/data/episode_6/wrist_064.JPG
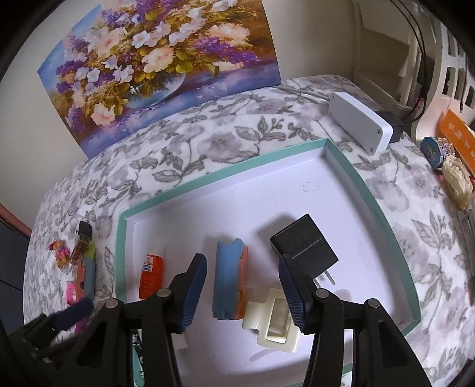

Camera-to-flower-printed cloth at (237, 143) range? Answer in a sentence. From the viewpoint of this photo, the flower-printed cloth at (237, 143) is 264 mm away.
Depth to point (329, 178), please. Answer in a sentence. The depth at point (329, 178) is 200 mm.
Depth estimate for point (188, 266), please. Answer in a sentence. The camera is separated from point (188, 266) by 187 mm.
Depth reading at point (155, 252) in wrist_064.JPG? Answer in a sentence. In camera coordinates, point (155, 252) in wrist_064.JPG has a depth of 204 mm.
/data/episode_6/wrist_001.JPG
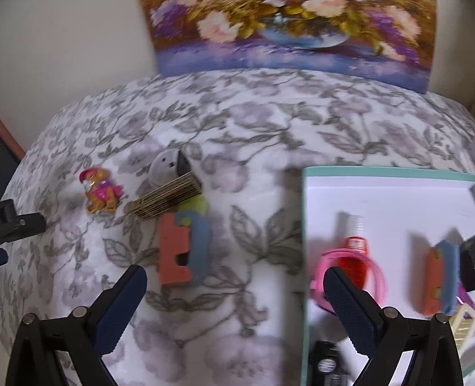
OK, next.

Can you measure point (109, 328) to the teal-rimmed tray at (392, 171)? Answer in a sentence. The real-world distance between point (109, 328) and the teal-rimmed tray at (392, 171) is approximately 253 mm.
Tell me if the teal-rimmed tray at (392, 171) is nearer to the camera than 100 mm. No.
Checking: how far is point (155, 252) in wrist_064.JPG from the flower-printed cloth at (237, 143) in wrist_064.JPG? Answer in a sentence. The straight-line distance between point (155, 252) in wrist_064.JPG and the flower-printed cloth at (237, 143) in wrist_064.JPG is 192 mm.
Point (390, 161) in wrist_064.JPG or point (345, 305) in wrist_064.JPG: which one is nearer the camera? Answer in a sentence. Between point (390, 161) in wrist_064.JPG and point (345, 305) in wrist_064.JPG, the one closer to the camera is point (345, 305) in wrist_064.JPG.
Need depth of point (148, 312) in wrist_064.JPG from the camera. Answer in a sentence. From the lens, point (148, 312) in wrist_064.JPG is about 61 mm away.
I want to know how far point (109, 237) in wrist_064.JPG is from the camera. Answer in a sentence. The camera is separated from point (109, 237) in wrist_064.JPG by 238 mm.
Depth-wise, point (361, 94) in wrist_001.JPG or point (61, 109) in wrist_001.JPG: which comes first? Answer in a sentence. Looking at point (361, 94) in wrist_001.JPG and point (61, 109) in wrist_001.JPG, what sits nearer the lens is point (361, 94) in wrist_001.JPG.
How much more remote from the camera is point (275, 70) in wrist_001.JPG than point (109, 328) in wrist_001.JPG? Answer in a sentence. Subtracting the depth of point (109, 328) in wrist_001.JPG from that of point (275, 70) in wrist_001.JPG gives 300 mm.
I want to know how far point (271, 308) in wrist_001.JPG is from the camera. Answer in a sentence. The distance between the camera and point (271, 308) in wrist_001.JPG comes out to 156 mm.
